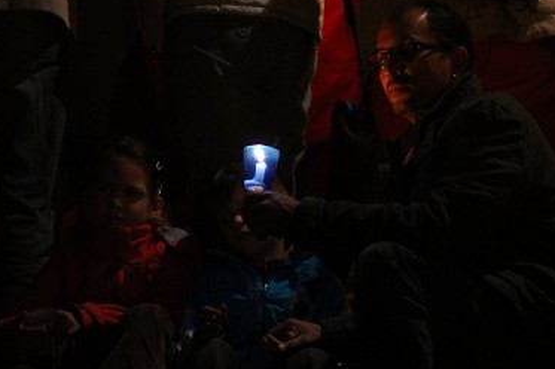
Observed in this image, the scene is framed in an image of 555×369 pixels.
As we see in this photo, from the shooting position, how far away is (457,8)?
1435cm

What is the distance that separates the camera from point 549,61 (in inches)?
575

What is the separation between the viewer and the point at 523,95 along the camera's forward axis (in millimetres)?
14619

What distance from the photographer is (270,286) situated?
45.7ft

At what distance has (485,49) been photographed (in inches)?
571

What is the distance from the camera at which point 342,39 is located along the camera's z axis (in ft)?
54.0
